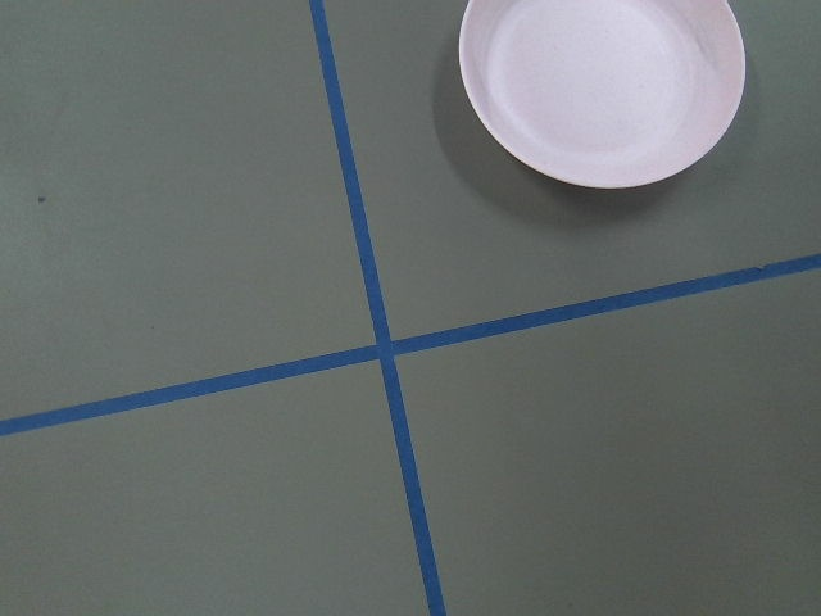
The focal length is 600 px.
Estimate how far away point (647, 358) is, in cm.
41.0
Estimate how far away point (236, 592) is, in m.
0.385
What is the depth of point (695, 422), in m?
0.403
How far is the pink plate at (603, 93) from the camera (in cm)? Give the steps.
Real span ~ 19.0 cm
Edge pixels: (467, 93), (742, 93)
Span in pixels = 742 - 467 = 275 px
Depth = focal length * real span / span in pixels = 600 * 19.0 / 275 = 41.5 cm
